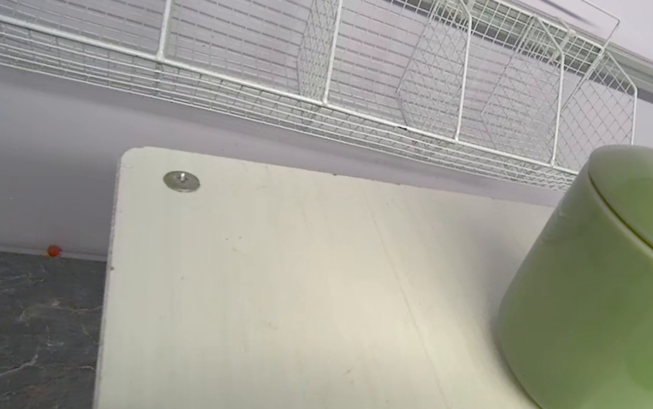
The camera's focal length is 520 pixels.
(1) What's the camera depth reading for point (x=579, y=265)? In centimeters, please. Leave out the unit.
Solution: 15.4
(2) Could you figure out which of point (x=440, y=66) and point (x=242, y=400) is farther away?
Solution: point (x=440, y=66)
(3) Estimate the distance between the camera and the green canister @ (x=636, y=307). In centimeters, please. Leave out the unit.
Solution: 14.1
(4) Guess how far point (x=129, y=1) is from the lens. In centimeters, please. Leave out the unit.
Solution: 50.4
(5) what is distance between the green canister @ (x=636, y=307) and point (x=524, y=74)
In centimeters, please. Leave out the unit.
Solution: 49.1
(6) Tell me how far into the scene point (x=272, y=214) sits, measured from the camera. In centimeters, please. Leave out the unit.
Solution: 21.7
